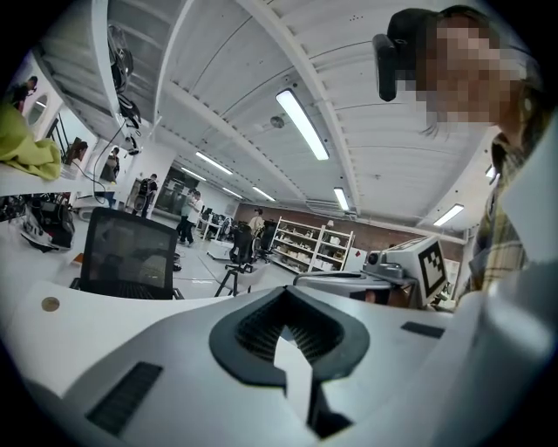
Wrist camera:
1. Please tell me the depth of the spot at pixel [343, 198] as seen from the camera.
[A] 6.18 meters
[B] 3.00 meters
[B]
2. At what distance from the camera does the spot at pixel [182, 188] appear?
[A] 4.31 meters
[B] 2.62 meters
[C] 0.97 meters
[D] 1.59 meters
[A]
3. How far apart are the spot at pixel [163, 267] and the spot at pixel [182, 188] in real space, point to point?
[A] 5.15 meters
[B] 19.67 meters
[C] 10.07 meters
[A]
4. how far is it the spot at pixel [312, 171] to the spot at pixel [362, 243]
[A] 5.84 meters
[B] 2.75 meters
[C] 1.29 meters
[B]
5. Who is nearer to the camera, the spot at pixel [362, 243] or the spot at pixel [312, 171]?
[A] the spot at pixel [312, 171]
[B] the spot at pixel [362, 243]
[A]
6. Between the spot at pixel [354, 285] and the spot at pixel [163, 267], which is nearer the lens?
[A] the spot at pixel [163, 267]
[B] the spot at pixel [354, 285]
[B]
7. Tell me the distance from the viewpoint to the spot at pixel [351, 209].
[A] 0.58 meters
[B] 3.97 meters
[C] 1.11 meters
[D] 2.10 meters
[B]
8. Roughly how far is the spot at pixel [343, 198] from the spot at pixel [354, 285] in the actual scene?
[A] 0.45 meters
[B] 3.29 meters
[C] 0.88 meters
[D] 1.70 meters
[B]
